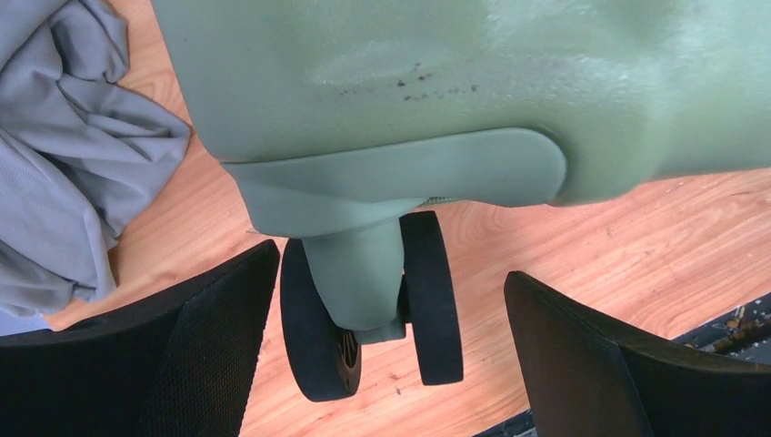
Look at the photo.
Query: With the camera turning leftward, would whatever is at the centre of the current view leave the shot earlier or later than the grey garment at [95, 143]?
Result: earlier
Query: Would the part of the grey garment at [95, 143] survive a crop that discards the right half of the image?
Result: yes
